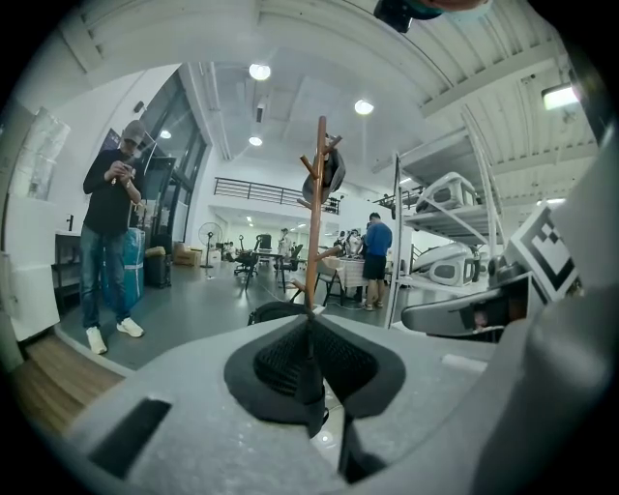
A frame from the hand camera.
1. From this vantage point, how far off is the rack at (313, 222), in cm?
about 48.4 centimeters
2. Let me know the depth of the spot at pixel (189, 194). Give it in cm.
about 394.7 centimeters
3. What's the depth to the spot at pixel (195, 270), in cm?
about 342.0 centimeters
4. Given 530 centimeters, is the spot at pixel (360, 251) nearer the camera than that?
yep
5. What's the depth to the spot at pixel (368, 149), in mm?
about 5103 millimeters
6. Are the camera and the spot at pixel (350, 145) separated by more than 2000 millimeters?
yep
